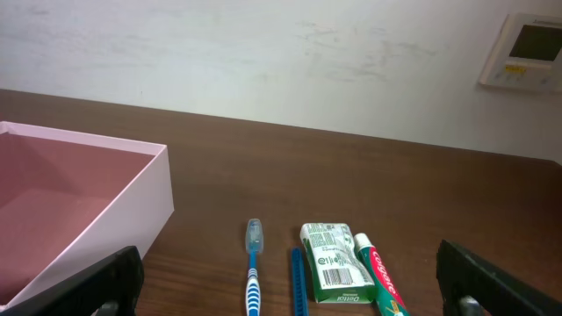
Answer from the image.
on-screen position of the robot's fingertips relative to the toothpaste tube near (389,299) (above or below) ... above
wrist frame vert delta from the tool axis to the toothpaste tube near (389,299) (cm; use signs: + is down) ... 15.1
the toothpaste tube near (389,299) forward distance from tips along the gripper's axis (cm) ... 10.7
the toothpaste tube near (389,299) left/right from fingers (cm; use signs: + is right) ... 9.9
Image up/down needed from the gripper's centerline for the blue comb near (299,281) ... down
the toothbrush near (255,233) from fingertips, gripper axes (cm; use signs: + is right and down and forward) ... (-2.6, 13.1, 17.2)
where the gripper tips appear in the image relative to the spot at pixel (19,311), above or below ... above
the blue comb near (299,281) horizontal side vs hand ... right
